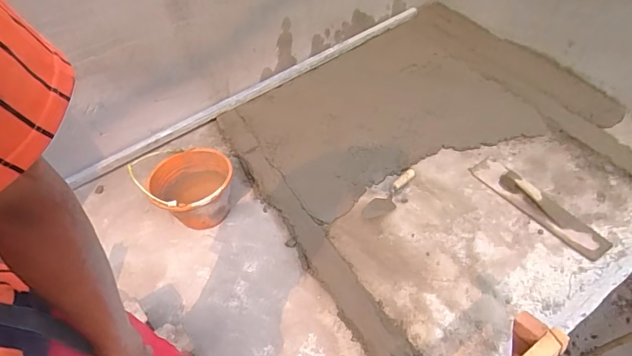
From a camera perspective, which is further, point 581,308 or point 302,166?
point 302,166

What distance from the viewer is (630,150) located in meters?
1.45

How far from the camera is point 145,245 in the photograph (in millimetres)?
1428

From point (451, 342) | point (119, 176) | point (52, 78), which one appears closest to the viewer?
point (52, 78)

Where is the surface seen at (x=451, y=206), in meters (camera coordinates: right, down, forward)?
(0.487, 0.103, 1.418)

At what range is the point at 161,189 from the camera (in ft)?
4.72

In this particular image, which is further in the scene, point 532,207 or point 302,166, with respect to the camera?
point 302,166

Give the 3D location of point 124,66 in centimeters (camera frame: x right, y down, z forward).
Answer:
(-70.4, -41.1, 144.0)

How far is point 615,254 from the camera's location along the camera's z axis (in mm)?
1245

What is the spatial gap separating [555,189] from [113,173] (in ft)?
5.60

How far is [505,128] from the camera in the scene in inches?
66.44

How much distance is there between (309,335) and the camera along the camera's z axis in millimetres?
1171

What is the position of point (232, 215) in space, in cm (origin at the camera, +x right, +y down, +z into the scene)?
(-31.4, 14.0, 146.6)

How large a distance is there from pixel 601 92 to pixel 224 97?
1.61m

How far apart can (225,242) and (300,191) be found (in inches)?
12.84

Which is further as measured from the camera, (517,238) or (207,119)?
(207,119)

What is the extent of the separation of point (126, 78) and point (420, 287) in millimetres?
1281

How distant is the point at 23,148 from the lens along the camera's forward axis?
269mm

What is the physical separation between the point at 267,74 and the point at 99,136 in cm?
75.5

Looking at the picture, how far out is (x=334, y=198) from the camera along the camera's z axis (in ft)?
4.77

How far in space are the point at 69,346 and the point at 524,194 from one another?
1383 millimetres

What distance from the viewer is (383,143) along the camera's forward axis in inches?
64.75

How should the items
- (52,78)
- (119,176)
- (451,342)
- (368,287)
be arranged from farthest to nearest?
(119,176) → (368,287) → (451,342) → (52,78)
